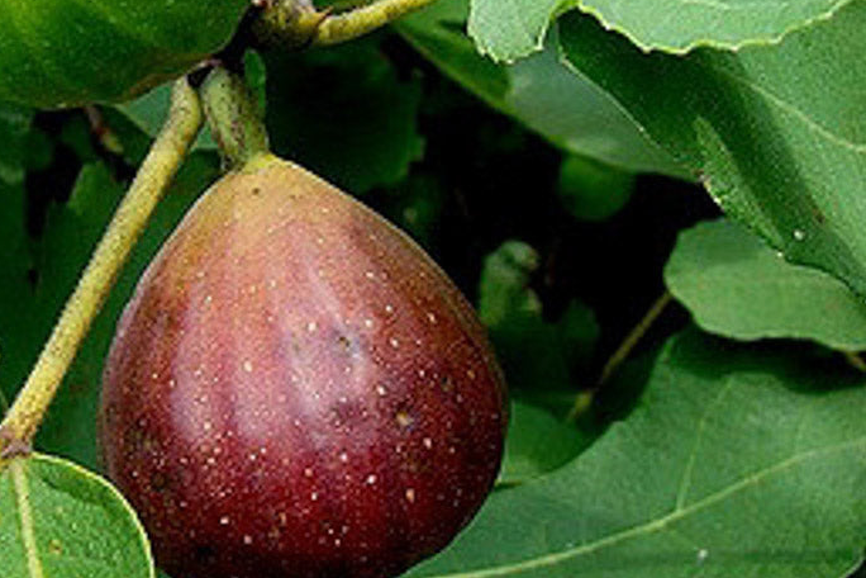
How wide is the fig stem seen at x=103, y=271 where the fingers would close on it? In millimeters, please. Roughly is fine. Return JSON. Answer: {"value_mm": 4}
Using depth, how far is the fig stem seen at x=103, y=271 from the ripe purple fig seen at x=299, y=393? In millimeters, please. Roughly is fine. Return JSON. Answer: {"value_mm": 33}
